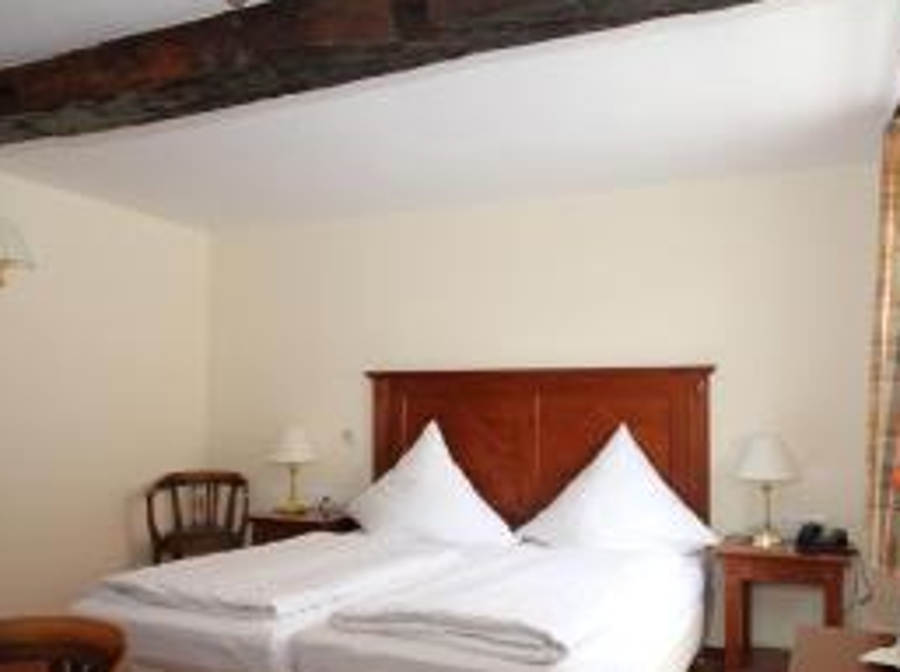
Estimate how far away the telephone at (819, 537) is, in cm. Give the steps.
Edges: (793, 540), (851, 541)
Physical size parallel to the image plane ≈ 26.0 cm
Apparent size = √((851 - 793)² + (541 - 540)²) = 58 px
Focal length ≈ 820 px
Distance from the camera = focal length · physical size / apparent size = 820 · 26.0 / 58 = 367.6 cm
